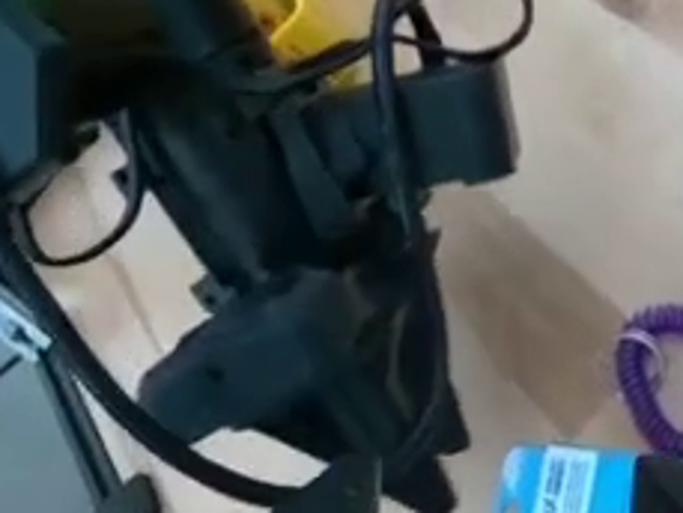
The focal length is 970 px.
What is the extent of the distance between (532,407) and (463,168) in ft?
0.371

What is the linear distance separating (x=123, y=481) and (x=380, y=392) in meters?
0.254

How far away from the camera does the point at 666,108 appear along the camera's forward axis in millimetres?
364

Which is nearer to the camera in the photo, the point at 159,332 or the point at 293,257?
the point at 293,257

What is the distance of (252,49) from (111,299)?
0.298 meters

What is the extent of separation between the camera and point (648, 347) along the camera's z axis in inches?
12.98

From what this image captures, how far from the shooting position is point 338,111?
0.945 ft

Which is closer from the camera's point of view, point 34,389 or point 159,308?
point 159,308

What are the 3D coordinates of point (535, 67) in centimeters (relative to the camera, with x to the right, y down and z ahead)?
(8.3, -8.0, 41.4)

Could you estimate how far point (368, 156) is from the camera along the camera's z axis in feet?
0.943

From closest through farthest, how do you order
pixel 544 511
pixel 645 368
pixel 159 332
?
1. pixel 544 511
2. pixel 645 368
3. pixel 159 332

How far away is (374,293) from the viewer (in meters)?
0.278

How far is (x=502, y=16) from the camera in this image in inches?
17.21

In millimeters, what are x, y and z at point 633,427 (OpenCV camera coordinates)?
(101, 59, 325)

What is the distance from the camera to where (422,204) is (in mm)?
295

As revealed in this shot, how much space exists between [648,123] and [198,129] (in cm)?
18.0

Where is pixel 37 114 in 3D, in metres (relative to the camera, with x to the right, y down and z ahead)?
(-0.065, -0.030, 0.218)

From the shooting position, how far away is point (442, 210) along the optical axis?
41.9 centimetres

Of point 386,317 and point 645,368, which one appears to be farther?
point 645,368

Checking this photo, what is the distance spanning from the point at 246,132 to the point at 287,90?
17 mm

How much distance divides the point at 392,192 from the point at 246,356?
0.263 feet

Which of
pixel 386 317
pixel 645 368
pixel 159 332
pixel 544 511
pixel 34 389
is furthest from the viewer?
pixel 34 389

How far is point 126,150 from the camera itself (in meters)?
0.290
